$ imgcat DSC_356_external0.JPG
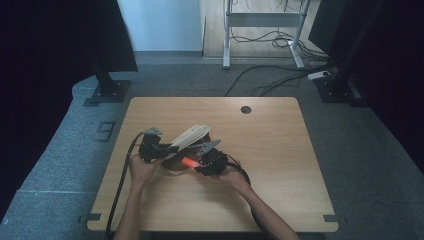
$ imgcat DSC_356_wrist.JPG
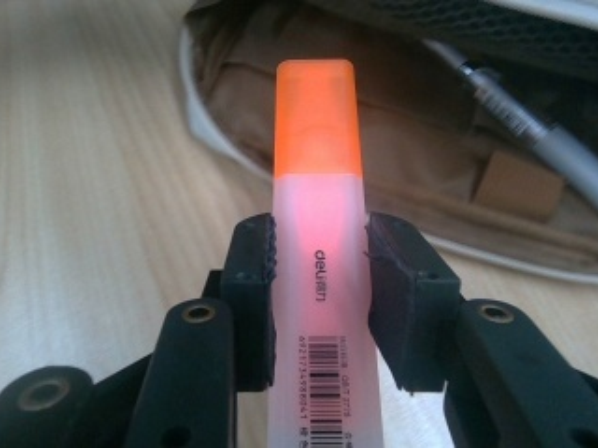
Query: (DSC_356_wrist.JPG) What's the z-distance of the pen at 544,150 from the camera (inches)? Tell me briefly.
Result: I'd say 6.1 inches.
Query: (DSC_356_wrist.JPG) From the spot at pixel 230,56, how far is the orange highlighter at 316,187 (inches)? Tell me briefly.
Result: 4.5 inches
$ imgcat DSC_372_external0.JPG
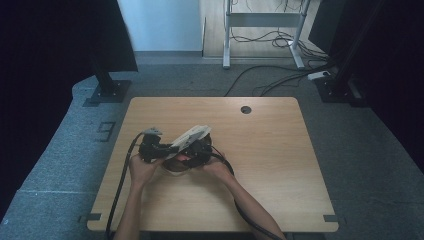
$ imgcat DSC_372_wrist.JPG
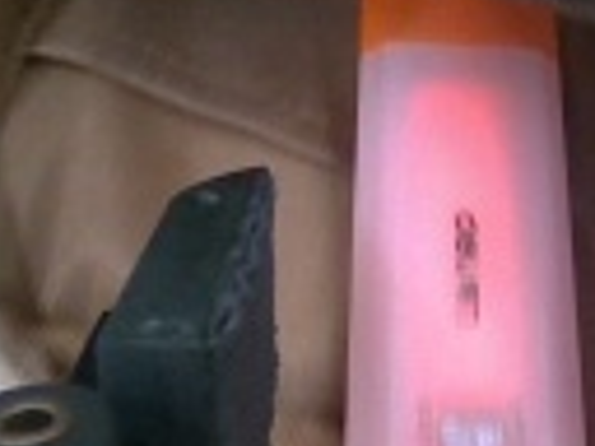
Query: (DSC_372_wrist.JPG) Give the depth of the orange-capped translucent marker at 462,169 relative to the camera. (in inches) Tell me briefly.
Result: The depth is 4.4 inches.
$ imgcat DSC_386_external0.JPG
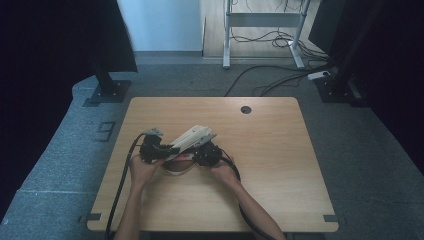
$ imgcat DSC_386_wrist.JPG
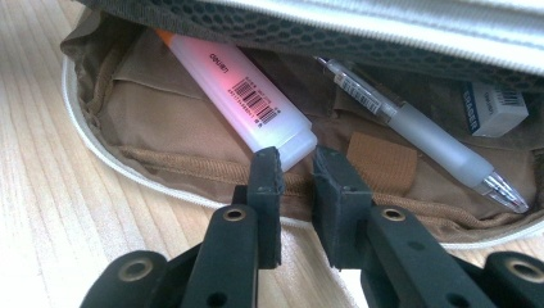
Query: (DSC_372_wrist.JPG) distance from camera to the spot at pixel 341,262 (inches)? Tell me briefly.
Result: Roughly 5.0 inches.
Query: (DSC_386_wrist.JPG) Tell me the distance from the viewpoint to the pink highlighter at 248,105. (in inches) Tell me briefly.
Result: Roughly 4.0 inches.
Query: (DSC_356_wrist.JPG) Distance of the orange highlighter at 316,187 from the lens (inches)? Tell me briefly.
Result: 3.7 inches.
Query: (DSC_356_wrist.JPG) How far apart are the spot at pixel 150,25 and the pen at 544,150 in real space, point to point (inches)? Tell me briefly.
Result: About 7.6 inches apart.
